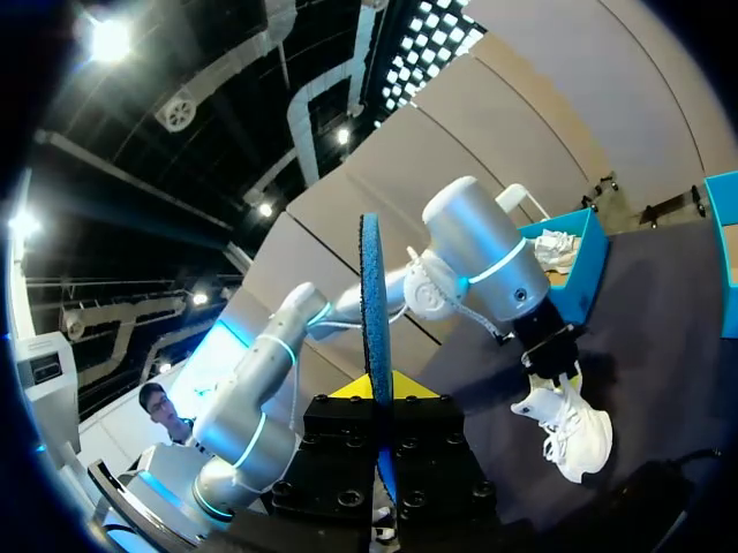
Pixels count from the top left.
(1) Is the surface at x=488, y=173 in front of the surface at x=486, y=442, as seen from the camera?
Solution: No
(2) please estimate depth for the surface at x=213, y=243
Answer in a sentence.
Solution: I'd say 4.48 meters.
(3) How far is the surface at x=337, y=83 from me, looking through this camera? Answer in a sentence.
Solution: Its depth is about 3.70 meters.
